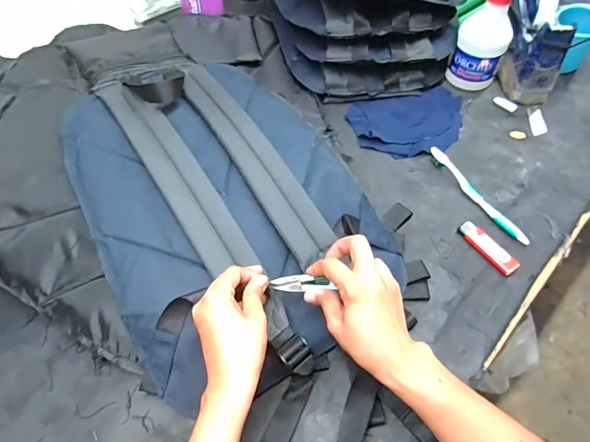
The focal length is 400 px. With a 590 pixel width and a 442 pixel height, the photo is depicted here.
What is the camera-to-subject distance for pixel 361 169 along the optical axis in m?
0.590

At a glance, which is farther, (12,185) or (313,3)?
(313,3)

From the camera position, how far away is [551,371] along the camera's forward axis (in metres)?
1.219

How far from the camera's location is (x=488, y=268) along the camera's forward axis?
49.7cm

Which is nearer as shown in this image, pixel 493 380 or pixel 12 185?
pixel 12 185

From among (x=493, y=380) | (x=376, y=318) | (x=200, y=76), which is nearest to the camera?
(x=376, y=318)

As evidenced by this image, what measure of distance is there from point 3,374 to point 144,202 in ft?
0.795

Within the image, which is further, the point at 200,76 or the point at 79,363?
the point at 200,76

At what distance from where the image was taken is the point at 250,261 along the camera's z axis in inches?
17.63

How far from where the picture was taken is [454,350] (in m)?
0.445

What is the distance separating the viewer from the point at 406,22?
59.3 cm

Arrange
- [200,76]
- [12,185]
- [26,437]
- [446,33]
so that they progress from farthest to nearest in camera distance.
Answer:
[446,33]
[200,76]
[12,185]
[26,437]

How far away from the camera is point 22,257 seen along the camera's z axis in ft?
1.529

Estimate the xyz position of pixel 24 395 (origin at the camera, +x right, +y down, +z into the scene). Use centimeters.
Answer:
(-28.8, 18.7, 42.8)

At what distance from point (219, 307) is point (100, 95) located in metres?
0.348

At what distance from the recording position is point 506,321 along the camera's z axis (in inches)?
18.06

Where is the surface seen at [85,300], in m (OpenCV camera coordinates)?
(-0.229, 0.087, 0.438)

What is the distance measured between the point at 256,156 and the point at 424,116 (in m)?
0.298

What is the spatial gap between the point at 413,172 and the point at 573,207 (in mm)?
215

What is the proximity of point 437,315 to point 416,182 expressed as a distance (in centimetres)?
19.6

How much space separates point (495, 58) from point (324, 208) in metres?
0.379

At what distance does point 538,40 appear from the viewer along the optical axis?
1.920 feet

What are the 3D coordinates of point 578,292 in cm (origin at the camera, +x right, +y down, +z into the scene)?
(94.9, 23.9, 134.0)
